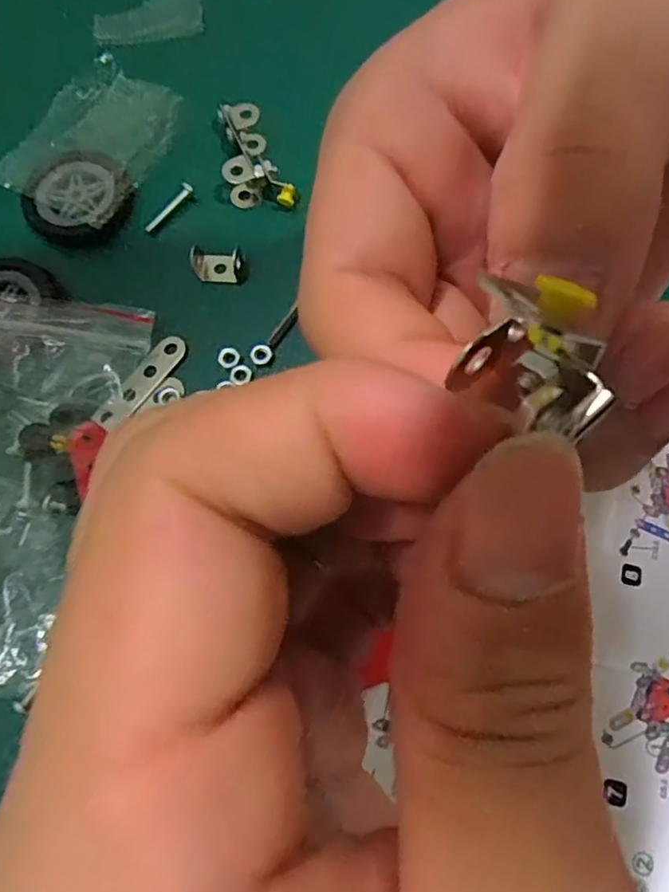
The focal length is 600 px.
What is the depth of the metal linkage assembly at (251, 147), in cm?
21.5
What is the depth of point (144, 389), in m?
0.194
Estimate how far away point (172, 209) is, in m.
0.212
